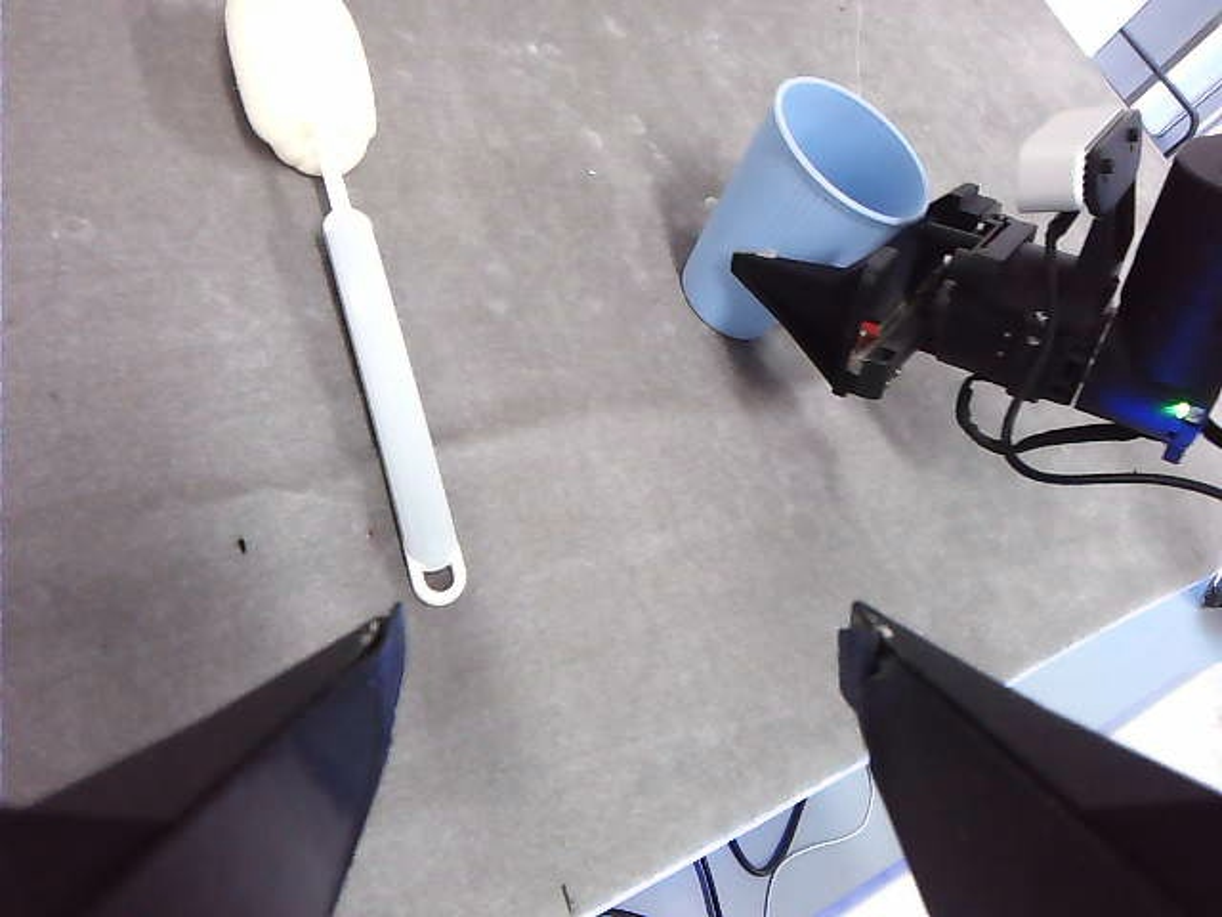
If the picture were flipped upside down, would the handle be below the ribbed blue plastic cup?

no

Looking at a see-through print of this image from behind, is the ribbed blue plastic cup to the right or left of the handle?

left

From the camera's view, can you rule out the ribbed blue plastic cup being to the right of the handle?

no

